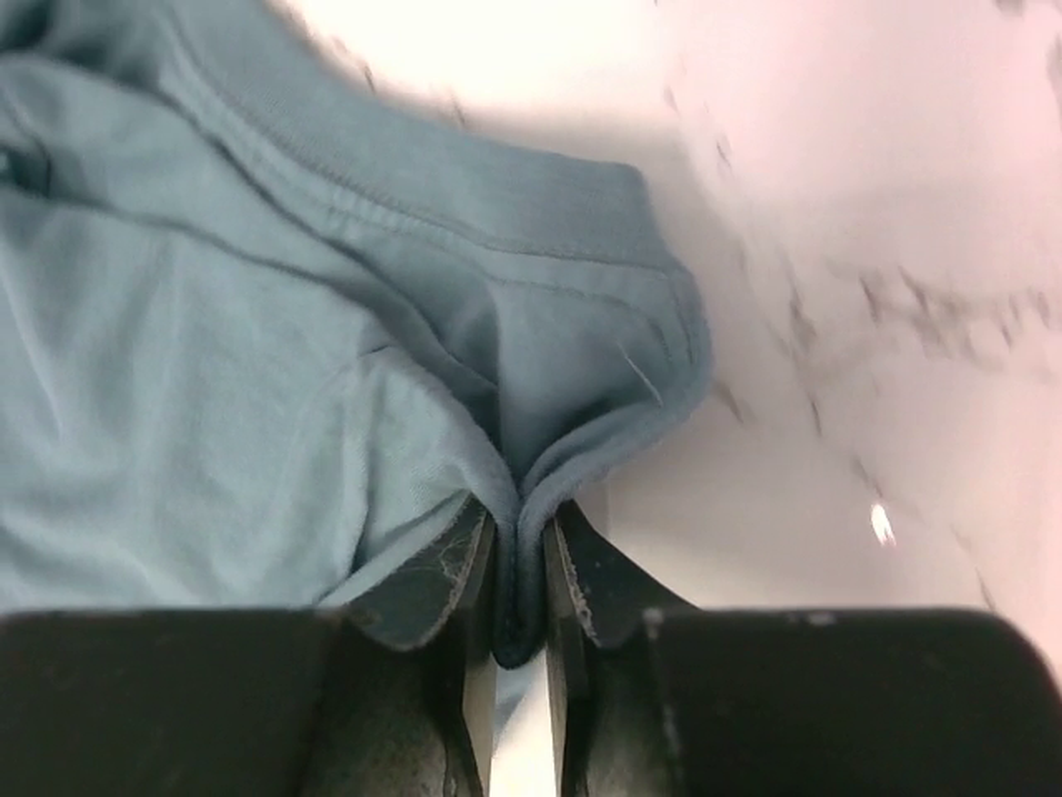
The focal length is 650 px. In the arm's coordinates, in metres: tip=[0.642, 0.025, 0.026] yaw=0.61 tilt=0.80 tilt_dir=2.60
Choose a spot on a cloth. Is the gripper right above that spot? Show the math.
Cloth: pixel (311, 316)
Going straight down, the gripper lands at: (533, 481)
Offset right in the image ≈ -0.054 m
Offset up in the image ≈ 0.039 m
Image right, in the arm's axes = (cos(yaw), sin(yaw)) = (cos(0.61), sin(0.61)) = (0.820, 0.573)
Image up, in the arm's axes = (-sin(yaw), cos(yaw)) = (-0.573, 0.820)
Move = offset right * image right + offset up * image up = -0.054 * (0.820, 0.573) + 0.039 * (-0.573, 0.820) = (-0.067, 0.001) m
New position = tip + move = (0.642, 0.025) + (-0.067, 0.001) = (0.575, 0.026) m
Length of the move = sqrt((-0.067)^2 + 0.001^2) = 0.067 m
Lined up (within 0.02 m)? 0.067 >= 0.02, so no
